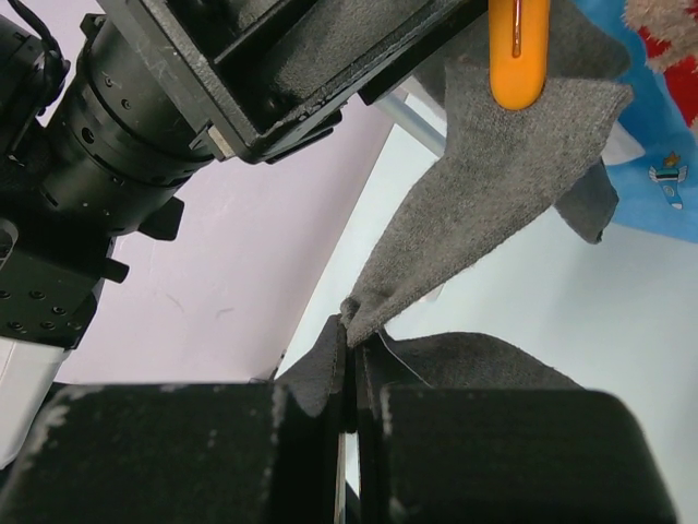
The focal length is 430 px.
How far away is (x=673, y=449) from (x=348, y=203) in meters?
0.640

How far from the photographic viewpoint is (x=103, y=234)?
0.687ft

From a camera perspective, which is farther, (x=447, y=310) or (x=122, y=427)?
(x=447, y=310)

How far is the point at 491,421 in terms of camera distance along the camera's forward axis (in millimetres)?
35

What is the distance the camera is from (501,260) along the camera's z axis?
0.490 m

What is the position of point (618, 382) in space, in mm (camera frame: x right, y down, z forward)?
(233, 104, 371)

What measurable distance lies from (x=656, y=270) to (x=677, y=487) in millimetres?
172

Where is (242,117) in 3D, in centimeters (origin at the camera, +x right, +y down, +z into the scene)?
(-2.6, -3.5, 10.1)

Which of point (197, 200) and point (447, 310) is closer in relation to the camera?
point (447, 310)

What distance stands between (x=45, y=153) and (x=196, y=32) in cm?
10.8

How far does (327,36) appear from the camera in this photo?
96 millimetres

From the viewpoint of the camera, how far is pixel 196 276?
2.659 ft

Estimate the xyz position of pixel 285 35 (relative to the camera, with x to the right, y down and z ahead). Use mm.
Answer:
(-16, -53, 98)

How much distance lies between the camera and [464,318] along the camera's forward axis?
1.684ft

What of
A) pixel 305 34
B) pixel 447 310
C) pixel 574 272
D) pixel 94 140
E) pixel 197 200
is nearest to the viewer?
pixel 305 34

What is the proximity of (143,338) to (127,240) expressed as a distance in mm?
200

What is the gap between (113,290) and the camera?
2.435 feet

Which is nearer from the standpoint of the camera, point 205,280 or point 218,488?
point 218,488

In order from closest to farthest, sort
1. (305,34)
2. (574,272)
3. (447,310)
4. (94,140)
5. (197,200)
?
(305,34) < (94,140) < (574,272) < (447,310) < (197,200)

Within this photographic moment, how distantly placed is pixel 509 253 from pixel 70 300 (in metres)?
0.420

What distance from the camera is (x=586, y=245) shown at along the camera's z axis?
16.49 inches

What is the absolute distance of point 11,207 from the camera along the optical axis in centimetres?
18.6

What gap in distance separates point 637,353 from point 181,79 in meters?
0.406
